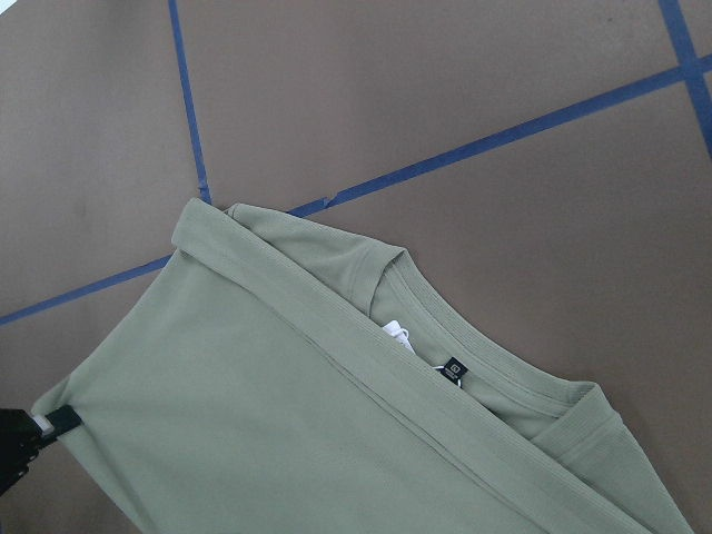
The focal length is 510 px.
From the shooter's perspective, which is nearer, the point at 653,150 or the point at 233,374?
the point at 653,150

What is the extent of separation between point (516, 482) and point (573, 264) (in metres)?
0.150

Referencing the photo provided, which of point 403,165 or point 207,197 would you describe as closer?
point 403,165

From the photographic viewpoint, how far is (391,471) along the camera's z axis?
38.2cm

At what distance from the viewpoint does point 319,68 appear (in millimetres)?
436

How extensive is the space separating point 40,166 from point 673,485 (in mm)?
682

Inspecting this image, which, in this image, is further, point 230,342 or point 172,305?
point 172,305

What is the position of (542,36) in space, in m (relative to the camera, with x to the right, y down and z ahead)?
(0.129, -0.160, 0.360)

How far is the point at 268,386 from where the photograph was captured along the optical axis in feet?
1.428

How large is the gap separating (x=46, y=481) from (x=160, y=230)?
0.314m

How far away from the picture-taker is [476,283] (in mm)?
367

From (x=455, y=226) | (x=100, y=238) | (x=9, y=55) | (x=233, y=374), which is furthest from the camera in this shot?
(x=9, y=55)

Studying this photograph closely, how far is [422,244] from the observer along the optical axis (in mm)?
385

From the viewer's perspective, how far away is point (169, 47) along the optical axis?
1.715 feet

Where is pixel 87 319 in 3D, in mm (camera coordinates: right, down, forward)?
(-289, 58, 549)

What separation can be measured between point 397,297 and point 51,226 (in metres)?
0.433

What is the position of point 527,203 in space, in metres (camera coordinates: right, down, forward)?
(0.118, -0.043, 0.356)

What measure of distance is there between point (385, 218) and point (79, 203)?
1.214ft

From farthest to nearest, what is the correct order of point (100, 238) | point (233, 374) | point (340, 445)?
point (100, 238) > point (233, 374) > point (340, 445)

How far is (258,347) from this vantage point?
0.442 meters

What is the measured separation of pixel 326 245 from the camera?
1.377ft

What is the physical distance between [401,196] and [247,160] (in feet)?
0.509

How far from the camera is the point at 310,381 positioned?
0.417 metres
